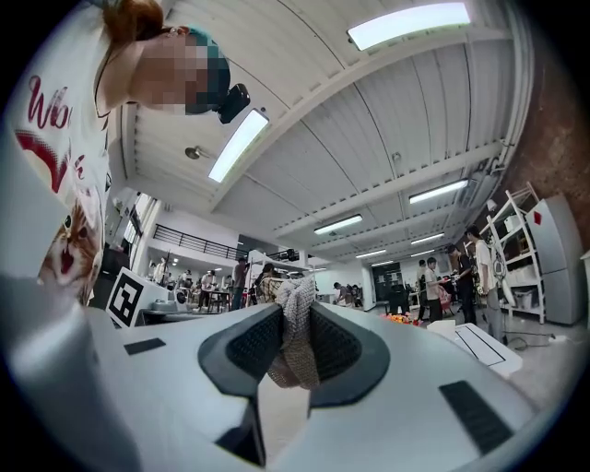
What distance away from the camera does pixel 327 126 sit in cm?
149.7

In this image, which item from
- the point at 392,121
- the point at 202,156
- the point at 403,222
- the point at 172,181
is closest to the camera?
the point at 392,121

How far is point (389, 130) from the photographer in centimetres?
142.4

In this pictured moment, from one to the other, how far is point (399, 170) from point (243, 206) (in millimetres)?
3304

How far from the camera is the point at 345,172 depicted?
2.219 meters

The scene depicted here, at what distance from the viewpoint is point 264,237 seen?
4213mm

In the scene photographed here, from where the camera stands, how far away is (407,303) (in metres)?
2.540

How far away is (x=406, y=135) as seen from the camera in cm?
142.1

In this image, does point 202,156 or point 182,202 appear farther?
point 182,202

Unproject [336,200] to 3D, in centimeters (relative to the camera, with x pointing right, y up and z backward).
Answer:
(83.2, 75.5, -293.4)

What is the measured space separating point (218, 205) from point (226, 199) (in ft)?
1.103

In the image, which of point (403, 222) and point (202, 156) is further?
point (403, 222)

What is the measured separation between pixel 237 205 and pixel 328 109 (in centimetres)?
264.3

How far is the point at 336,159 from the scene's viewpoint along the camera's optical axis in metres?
1.980

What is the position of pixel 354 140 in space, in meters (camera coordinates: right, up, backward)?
(0.788, 1.319, -1.647)

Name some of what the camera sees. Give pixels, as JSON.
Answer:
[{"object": "grey cloth", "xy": [298, 333]}]

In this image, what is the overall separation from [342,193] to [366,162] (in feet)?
2.675

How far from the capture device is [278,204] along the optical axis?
10.112 ft
